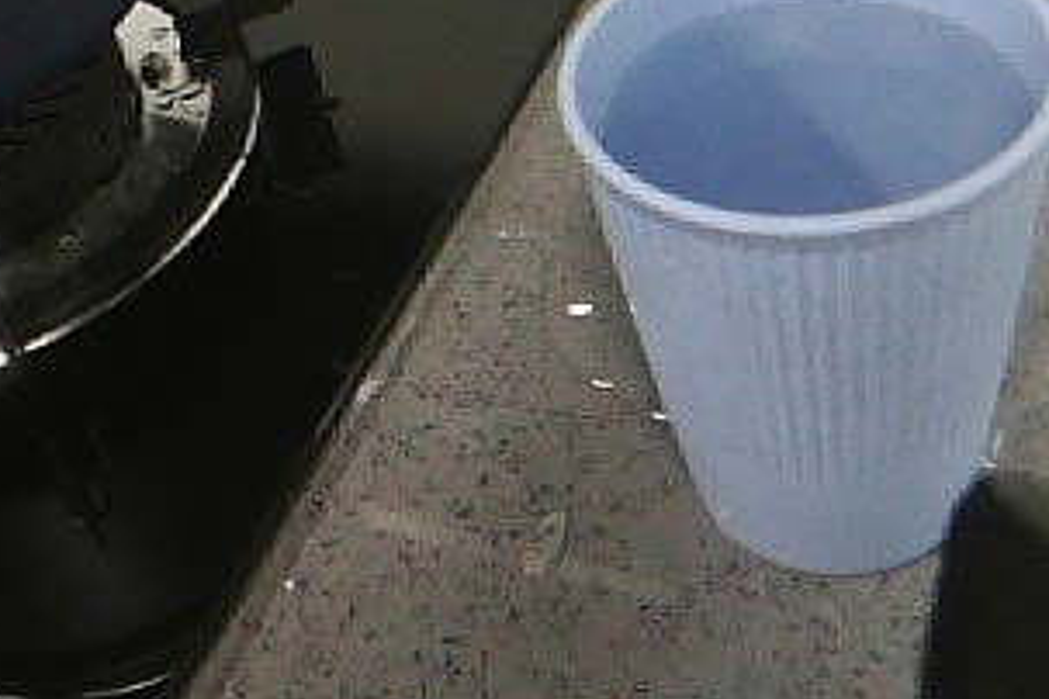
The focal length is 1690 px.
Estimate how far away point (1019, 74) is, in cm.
29.0
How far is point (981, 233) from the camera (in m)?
0.26
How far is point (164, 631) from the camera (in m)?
0.35
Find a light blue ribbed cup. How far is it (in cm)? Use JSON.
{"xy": [811, 153], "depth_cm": 33.5}
